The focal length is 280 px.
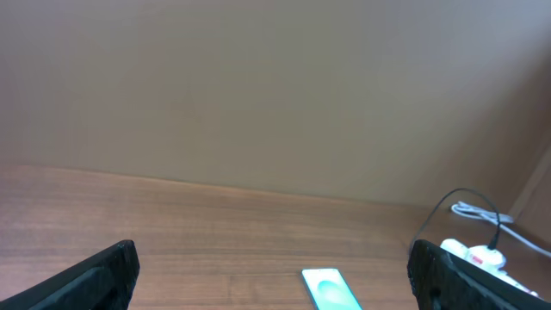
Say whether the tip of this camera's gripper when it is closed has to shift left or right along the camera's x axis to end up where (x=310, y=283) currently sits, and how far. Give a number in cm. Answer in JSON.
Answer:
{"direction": "right", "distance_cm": 5.4}

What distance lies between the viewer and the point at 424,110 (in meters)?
0.72

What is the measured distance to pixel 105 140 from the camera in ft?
1.91

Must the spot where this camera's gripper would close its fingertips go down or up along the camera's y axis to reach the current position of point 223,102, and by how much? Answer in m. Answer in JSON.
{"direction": "up", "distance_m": 0.150}

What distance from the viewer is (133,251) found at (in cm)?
9.4

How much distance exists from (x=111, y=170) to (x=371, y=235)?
0.59 metres

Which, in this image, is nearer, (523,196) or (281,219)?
(281,219)

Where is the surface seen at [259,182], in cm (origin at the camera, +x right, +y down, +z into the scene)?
(-4.1, 6.8, 70.0)

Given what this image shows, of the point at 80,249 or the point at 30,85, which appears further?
the point at 30,85

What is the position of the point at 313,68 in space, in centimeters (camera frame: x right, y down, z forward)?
(8.3, -19.3, 61.5)

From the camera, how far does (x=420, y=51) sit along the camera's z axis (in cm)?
65.3

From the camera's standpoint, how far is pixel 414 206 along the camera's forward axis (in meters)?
0.84

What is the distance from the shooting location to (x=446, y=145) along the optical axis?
78.2 centimetres

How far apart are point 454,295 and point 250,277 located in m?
0.39

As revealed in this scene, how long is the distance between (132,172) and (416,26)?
719 mm

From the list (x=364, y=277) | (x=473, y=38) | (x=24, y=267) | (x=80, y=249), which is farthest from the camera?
(x=473, y=38)

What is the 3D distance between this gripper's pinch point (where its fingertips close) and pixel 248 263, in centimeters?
38.6

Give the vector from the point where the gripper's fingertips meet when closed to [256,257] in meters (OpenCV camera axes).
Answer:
(-0.031, 0.137, 0.375)

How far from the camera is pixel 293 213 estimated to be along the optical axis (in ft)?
2.06

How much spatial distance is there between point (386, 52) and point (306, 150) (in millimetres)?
291

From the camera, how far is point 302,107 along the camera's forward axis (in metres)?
0.65

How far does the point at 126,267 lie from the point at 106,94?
0.57 meters

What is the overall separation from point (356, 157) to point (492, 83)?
1.349 feet

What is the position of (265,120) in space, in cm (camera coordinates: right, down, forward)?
(-2.4, -8.0, 64.0)

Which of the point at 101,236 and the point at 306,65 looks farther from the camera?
the point at 306,65

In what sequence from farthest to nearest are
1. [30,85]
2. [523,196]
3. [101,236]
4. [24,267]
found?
[523,196]
[30,85]
[101,236]
[24,267]

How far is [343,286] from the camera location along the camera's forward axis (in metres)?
0.44
